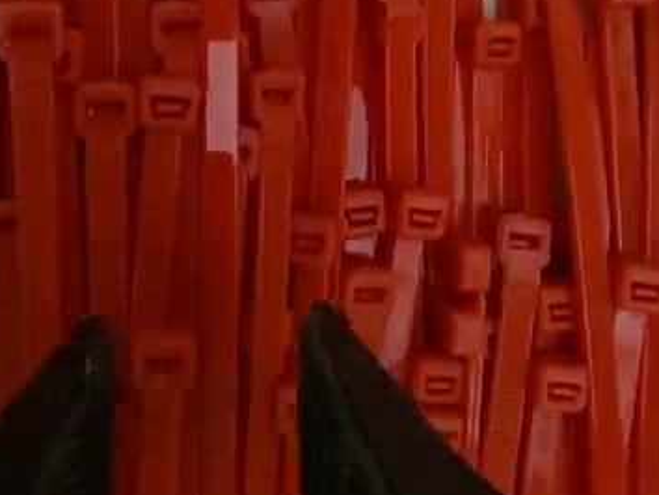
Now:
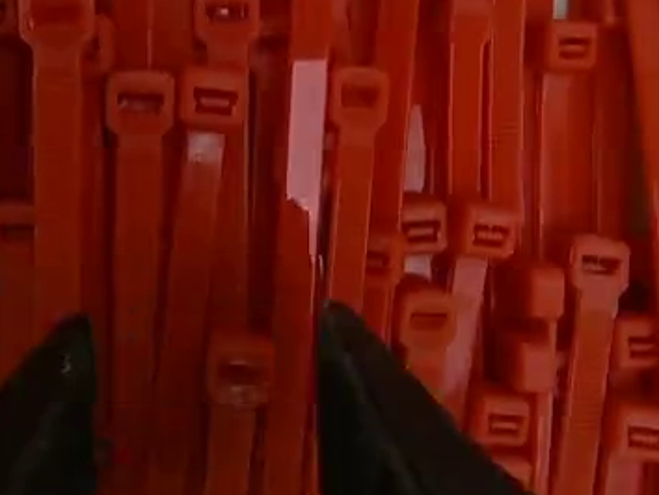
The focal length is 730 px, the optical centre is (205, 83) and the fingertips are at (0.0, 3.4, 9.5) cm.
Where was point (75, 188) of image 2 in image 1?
[51, 188]
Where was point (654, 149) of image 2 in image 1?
[571, 137]
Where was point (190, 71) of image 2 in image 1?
[148, 80]
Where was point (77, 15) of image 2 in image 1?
[48, 35]
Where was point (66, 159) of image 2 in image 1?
[41, 162]
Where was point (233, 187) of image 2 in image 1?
[189, 183]
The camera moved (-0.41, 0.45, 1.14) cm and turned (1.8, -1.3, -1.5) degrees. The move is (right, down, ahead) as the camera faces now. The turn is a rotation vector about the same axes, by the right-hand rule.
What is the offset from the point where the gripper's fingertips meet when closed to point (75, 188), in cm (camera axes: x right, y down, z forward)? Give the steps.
Same point in image 1: (51, 188)
Lens distortion: small
Corrected for the turn = (51, 188) rotated by (-1.8, 1.3, 1.5) degrees = (65, 207)
Parallax in y = 207 - 188 = 19 px
Pixels from centre = 207 - 83 = 124 px
Depth = (focal length · move down - pixels from centre · move ahead) / parallax = (730 · 0.45 - 124 · 1.14) / 19 = (328.5 - 141.36) / 19 = 187.14 / 19 = 9.8 cm
Right of the camera = (x - centre x) · depth / focal length = (75 - 205) · 9.8 / 730 = -1.7 cm
Down from the camera = (y - centre y) · depth / focal length = (188 - 83) · 9.8 / 730 = 1.4 cm
Offset = (right, down, depth) - fingertips = (-1.7, 1.4, 9.8) - (0.0, 3.4, 9.5) = (-1.7, -2.0, 0.3) cm
Between the fingers? maybe
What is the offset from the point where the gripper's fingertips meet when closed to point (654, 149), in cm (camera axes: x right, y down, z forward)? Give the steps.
Same point in image 1: (571, 137)
Lens distortion: small
Corrected for the turn = (571, 137) rotated by (-1.8, 1.3, 1.5) degrees = (591, 171)
Parallax in x = 591 - 654 = -63 px
Pixels from centre = 591 - 205 = 386 px
Depth = (focal length · move right - pixels from centre · move ahead) / parallax = (730 · (-0.41) - 386 · 1.14) / (-63) = (-299.3 - 440.04) / (-63) = -739.34 / (-63) = 11.7 cm
Right of the camera = (x - centre x) · depth / focal length = (654 - 205) · 11.7 / 730 = 7.2 cm
Down from the camera = (y - centre y) · depth / focal length = (149 - 83) · 11.7 / 730 = 1.1 cm
Offset = (right, down, depth) - fingertips = (7.2, 1.1, 11.7) - (0.0, 3.4, 9.5) = (7.2, -2.3, 2.2) cm
Between the fingers? no
